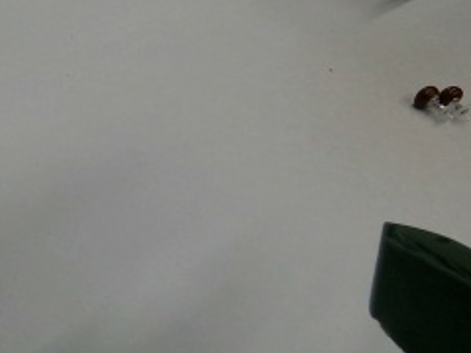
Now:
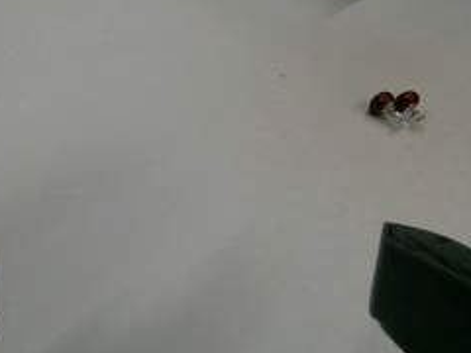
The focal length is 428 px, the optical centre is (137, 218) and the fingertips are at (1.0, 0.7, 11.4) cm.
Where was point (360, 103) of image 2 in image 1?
[406, 96]
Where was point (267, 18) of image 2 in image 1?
[315, 17]
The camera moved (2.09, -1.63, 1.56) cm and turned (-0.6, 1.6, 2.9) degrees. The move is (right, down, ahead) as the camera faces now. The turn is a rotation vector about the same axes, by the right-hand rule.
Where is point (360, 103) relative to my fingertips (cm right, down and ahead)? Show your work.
Match in image 1: (406, 96)
Lens distortion: small
Without the rotation = (406, 96) rotated by (0.6, -1.6, -2.9) degrees = (384, 80)
Shift in x = 384 - 360 = 24 px
Pixels from centre = 384 - 137 = 247 px
Depth = (focal length * move right - pixels from centre * move ahead) / shift = (428 * 2.09 - 247 * 1.56) / 24 = (894.52 - 385.32) / 24 = 509.2 / 24 = 21.2 cm
Right of the camera ~ 11.2 cm
Down from the camera ~ -5.8 cm
Offset = (right, down, depth) - fingertips = (11.2, -5.8, 21.2) - (1.0, 0.7, 11.4) = (10.2, -6.5, 9.8) cm
Would the fingertips close on that exact spot? no
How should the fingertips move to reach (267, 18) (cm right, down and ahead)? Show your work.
Match in image 1: (315, 17)
Lens distortion: small
Without the rotation = (315, 17) rotated by (0.6, -1.6, -2.9) degrees = (292, 5)
Shift in x = 292 - 267 = 25 px
Pixels from centre = 292 - 137 = 155 px
Depth = (focal length * move right - pixels from centre * move ahead) / shift = (428 * 2.09 - 155 * 1.56) / 25 = (894.52 - 241.8) / 25 = 652.72 / 25 = 26.1 cm
Right of the camera = (x - centre x) * depth / focal length = (267 - 137) * 26.1 / 428 = 7.9 cm
Down from the camera = (y - centre y) * depth / focal length = (18 - 218) * 26.1 / 428 = -12.2 cm
Offset = (right, down, depth) - fingertips = (7.9, -12.2, 26.1) - (1.0, 0.7, 11.4) = (6.9, -12.9, 14.7) cm
Would the fingertips close on that exact spot? no
